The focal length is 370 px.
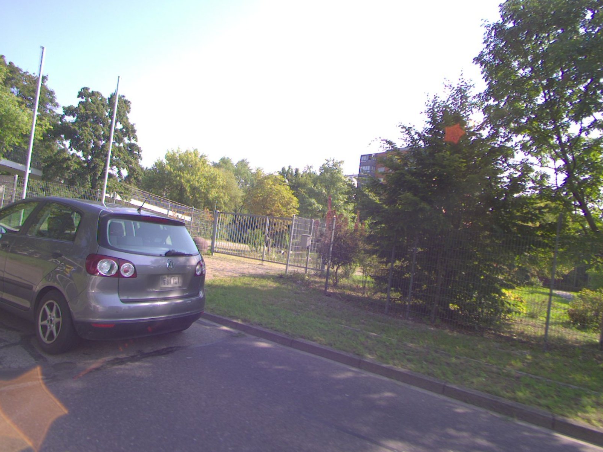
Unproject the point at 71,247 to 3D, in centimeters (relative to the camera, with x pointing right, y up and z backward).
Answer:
(-238, -22, -381)

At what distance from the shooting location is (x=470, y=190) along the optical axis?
273 inches

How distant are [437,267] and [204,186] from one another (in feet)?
148

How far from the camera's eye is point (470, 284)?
26.3 ft

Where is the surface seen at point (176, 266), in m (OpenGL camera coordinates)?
(-1.25, -0.39, -3.71)

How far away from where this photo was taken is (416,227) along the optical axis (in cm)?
785

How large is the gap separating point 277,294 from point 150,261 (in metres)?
5.49

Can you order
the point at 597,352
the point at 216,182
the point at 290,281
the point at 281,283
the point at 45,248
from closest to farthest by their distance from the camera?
the point at 45,248 → the point at 597,352 → the point at 281,283 → the point at 290,281 → the point at 216,182

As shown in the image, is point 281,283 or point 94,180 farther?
point 94,180

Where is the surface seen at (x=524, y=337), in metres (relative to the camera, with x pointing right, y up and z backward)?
(4.92, -2.37, -8.23)

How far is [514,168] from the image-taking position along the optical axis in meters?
9.19

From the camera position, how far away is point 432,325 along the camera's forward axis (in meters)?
7.82

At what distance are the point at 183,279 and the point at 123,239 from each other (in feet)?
2.19

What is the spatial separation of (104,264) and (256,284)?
22.1 feet

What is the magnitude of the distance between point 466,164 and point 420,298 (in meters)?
3.35

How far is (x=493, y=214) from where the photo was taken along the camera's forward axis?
24.4ft

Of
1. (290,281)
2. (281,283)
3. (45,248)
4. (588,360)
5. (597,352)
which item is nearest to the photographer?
(45,248)

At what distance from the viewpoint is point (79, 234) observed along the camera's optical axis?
13.9 feet

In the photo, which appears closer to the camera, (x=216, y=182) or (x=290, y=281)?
(x=290, y=281)

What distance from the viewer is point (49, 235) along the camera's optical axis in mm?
3948

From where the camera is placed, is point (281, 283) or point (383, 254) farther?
point (281, 283)

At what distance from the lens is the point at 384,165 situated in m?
8.32

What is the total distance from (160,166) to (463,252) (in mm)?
48003
